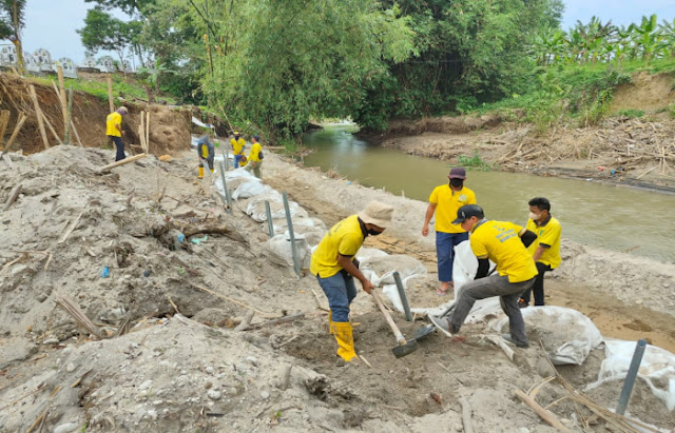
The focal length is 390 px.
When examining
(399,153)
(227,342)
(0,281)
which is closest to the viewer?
(227,342)

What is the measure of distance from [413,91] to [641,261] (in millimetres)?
17578

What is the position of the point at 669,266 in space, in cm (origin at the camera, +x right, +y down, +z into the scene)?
(472, 71, 554)

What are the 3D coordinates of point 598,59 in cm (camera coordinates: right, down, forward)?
(1376, -829, 2053)

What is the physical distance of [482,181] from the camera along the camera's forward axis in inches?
509

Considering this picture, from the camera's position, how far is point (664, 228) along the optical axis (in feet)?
26.5

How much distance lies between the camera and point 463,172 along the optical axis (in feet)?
15.0

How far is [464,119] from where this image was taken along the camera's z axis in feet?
64.0

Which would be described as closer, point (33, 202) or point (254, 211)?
point (33, 202)

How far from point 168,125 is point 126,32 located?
21.2 m

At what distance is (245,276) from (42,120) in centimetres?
766

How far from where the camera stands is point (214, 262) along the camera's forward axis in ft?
16.2

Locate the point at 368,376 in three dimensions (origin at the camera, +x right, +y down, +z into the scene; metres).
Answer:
(0.23, 1.19, 2.88)

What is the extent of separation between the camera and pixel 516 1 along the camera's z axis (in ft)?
78.6

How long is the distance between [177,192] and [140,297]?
516cm

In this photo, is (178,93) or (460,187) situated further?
(178,93)

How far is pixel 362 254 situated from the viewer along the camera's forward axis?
5.78m

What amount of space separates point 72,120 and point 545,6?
31.0 meters

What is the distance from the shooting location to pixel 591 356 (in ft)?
11.4

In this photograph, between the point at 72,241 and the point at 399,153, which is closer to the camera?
the point at 72,241

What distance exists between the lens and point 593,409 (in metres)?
2.82

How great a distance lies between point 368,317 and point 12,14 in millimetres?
28376

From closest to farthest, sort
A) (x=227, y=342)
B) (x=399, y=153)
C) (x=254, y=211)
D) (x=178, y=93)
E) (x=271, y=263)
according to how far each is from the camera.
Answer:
(x=227, y=342) < (x=271, y=263) < (x=254, y=211) < (x=399, y=153) < (x=178, y=93)
